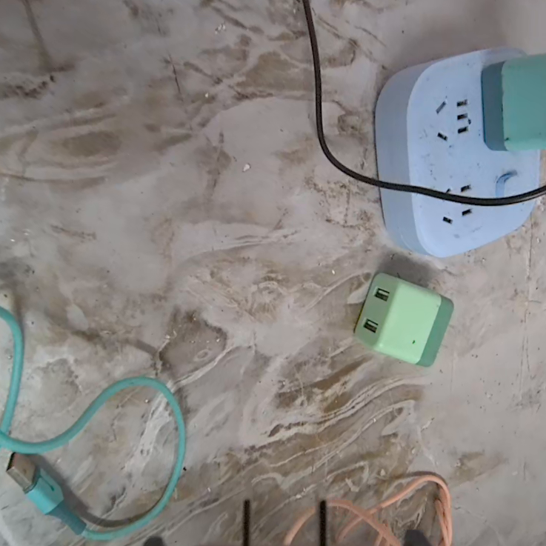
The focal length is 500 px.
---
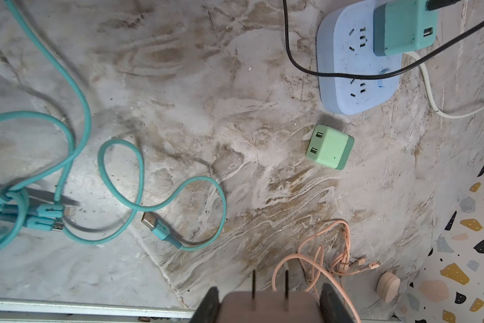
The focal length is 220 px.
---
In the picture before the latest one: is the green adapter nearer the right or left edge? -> right
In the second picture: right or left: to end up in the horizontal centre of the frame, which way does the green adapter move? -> left
